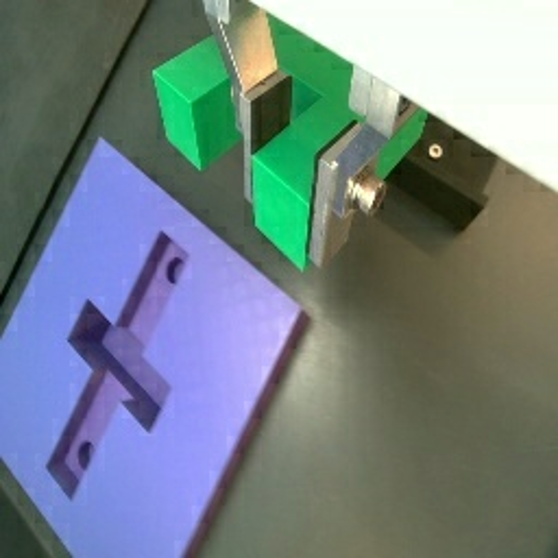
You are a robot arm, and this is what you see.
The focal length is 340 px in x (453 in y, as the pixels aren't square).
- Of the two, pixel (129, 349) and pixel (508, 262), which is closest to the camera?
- pixel (508, 262)
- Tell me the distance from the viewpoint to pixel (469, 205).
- 260 mm
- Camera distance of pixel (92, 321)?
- 323 mm
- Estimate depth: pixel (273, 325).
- 265 mm
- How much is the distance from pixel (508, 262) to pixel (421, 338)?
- 87 mm
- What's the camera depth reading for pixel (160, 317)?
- 287 mm
